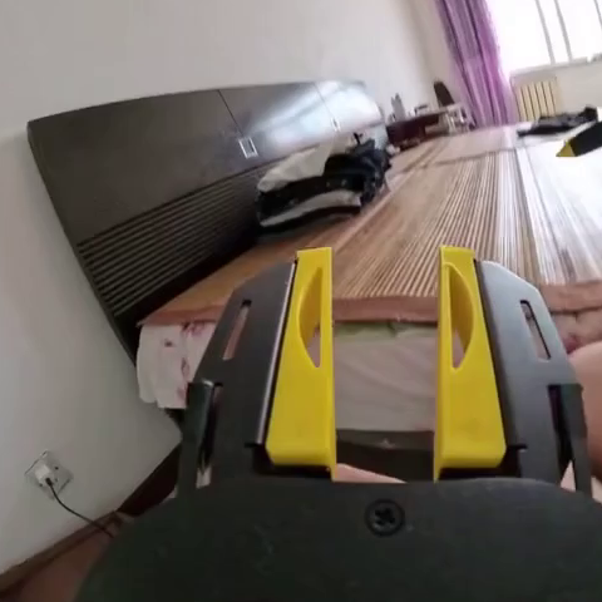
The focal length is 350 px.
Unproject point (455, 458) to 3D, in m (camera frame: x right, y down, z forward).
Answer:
(0.029, 0.032, 0.063)

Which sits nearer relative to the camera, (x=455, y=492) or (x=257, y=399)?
(x=455, y=492)

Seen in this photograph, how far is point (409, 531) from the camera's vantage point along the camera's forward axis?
4.8 cm

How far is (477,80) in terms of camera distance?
325.3 centimetres

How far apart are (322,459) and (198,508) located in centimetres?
2.6

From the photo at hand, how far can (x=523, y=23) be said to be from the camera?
107.92 inches

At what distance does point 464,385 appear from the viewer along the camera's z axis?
0.240 feet

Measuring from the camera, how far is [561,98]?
299.3 centimetres

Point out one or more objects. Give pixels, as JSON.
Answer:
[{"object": "bed", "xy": [576, 225]}]

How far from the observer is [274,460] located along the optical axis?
0.071m

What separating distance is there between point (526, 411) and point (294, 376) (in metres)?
0.053

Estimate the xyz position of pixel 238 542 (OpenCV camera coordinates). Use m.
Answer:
(-0.012, 0.039, 0.051)

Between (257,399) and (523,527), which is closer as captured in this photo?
(523,527)

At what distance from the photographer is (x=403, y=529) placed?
0.048 m

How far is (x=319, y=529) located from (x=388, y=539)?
11mm

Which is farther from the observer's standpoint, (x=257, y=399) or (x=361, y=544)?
(x=257, y=399)

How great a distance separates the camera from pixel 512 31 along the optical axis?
2.875 m
